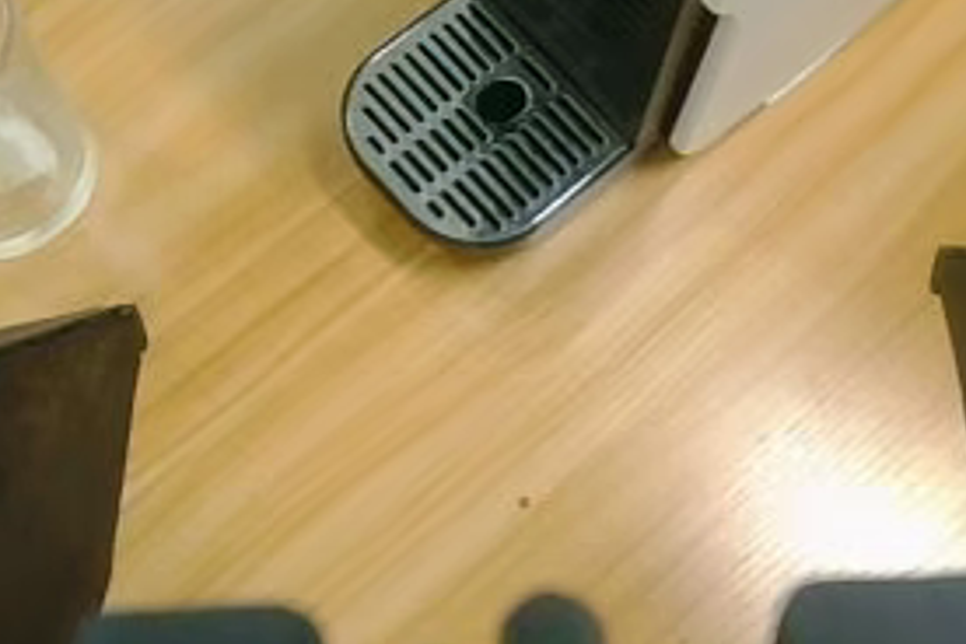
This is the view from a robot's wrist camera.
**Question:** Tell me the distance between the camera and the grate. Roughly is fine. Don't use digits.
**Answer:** Fourteen inches

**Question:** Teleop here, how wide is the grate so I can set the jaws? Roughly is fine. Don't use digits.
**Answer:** Three inches

